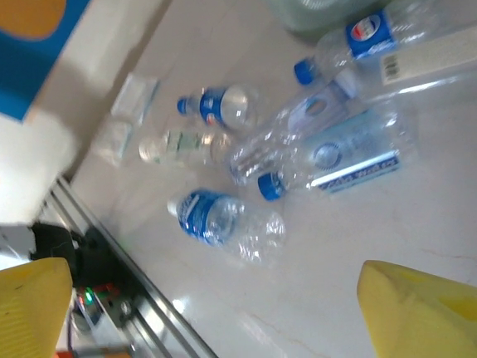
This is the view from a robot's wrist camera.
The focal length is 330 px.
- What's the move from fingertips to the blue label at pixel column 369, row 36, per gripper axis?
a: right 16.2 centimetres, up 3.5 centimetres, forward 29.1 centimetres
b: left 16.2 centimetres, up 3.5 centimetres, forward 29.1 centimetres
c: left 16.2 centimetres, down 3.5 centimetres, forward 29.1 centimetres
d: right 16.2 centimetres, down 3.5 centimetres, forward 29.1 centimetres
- a
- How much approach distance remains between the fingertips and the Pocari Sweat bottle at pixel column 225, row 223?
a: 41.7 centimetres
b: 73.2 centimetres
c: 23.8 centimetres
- c
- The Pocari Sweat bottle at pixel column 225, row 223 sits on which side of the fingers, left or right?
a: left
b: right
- b
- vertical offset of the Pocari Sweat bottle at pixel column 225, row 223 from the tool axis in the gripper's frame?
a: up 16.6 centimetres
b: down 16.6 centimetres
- b
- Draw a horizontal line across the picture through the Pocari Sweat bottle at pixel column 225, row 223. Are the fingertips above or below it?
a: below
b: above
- a
